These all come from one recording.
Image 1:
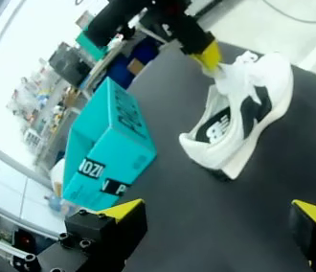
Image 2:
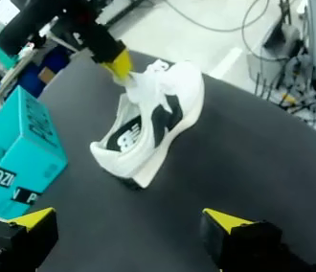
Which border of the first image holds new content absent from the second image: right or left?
left

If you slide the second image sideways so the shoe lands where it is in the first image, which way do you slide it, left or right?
right

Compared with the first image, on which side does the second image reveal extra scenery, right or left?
right

